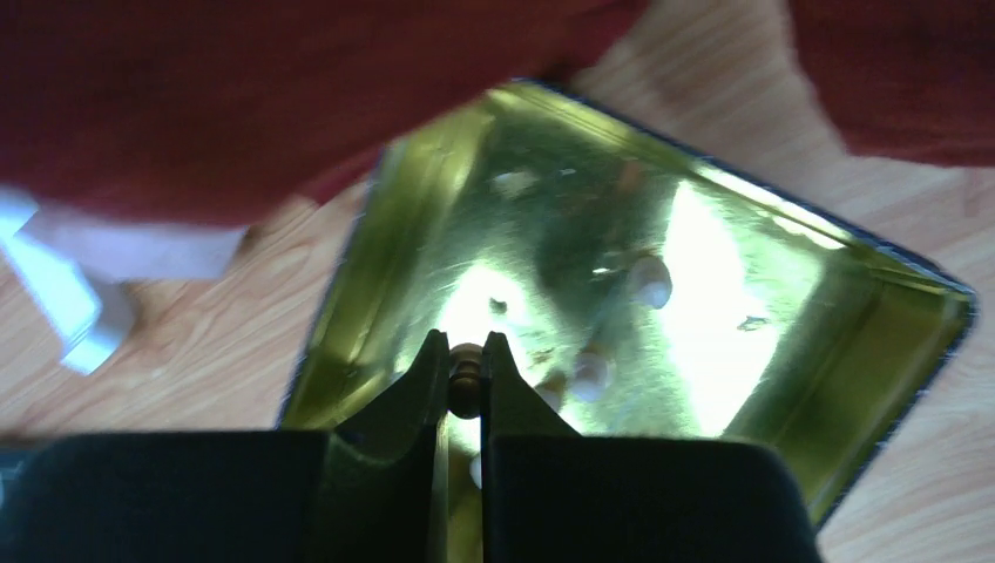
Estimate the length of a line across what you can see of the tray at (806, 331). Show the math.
Actual span ~ 17.0 cm
Opposite edges: (355, 231), (878, 448)
Apparent span = sqrt((878 - 355)**2 + (448 - 231)**2) = 566 px
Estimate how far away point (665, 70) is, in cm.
18.9
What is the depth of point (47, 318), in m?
0.291
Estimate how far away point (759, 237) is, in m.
0.184
